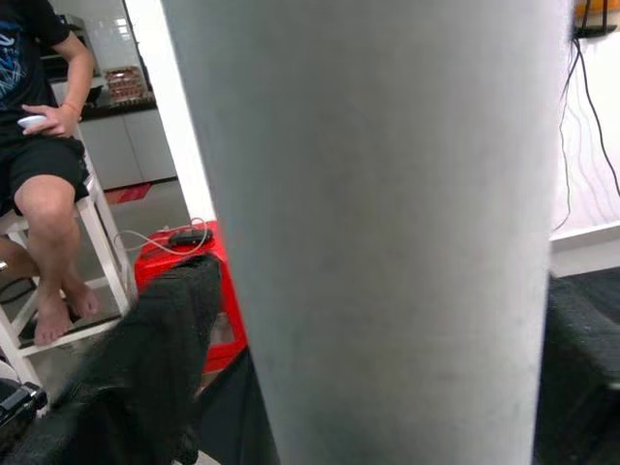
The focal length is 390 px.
closest between the spot at 60,193 and the spot at 556,293: The spot at 556,293
the spot at 315,370 distance to camera: 5.9 centimetres
the spot at 243,295 range from camera: 6.4 centimetres
3D dist the spot at 185,314 to the spot at 556,293: 7.1 centimetres
dist the spot at 315,370 to the spot at 243,295: 1.7 centimetres
true distance the spot at 515,437 to the spot at 60,193: 130.1 centimetres
camera-to-spot at 118,398 distance: 6.0 centimetres
